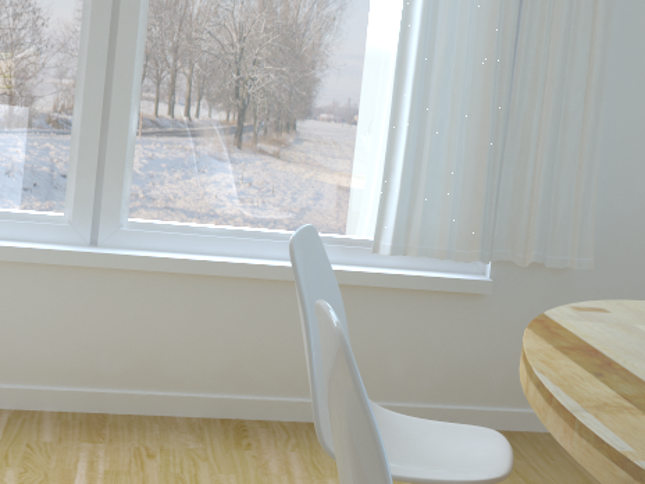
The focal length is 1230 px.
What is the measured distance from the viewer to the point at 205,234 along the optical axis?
4235 mm

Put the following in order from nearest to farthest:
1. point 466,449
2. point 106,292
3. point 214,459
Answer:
point 466,449
point 214,459
point 106,292

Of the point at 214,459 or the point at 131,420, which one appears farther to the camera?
the point at 131,420

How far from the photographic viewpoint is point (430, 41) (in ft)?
13.5

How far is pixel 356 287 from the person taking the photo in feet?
14.0

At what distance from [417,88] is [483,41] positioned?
0.27 metres

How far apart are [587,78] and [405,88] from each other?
2.13 ft

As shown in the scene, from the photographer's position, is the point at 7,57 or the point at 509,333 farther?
the point at 509,333

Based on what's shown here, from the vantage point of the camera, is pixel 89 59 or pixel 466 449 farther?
pixel 89 59

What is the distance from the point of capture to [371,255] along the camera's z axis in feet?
14.2

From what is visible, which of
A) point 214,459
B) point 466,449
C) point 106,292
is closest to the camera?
point 466,449

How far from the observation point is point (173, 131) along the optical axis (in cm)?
418

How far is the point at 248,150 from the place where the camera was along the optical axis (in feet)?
13.9

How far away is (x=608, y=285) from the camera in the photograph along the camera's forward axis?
14.5 feet

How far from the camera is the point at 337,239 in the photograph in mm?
4309

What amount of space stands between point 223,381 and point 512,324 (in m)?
1.03

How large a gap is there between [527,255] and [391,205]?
0.51 m

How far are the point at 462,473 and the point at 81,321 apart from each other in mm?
1977

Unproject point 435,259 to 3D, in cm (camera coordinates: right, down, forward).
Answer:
(40, 6, 436)

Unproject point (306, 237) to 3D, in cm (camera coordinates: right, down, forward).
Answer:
(-3, -1, 260)

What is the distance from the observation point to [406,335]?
433 cm

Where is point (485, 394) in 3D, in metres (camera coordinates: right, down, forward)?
(0.58, 0.54, 4.41)

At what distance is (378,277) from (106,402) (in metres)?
1.00
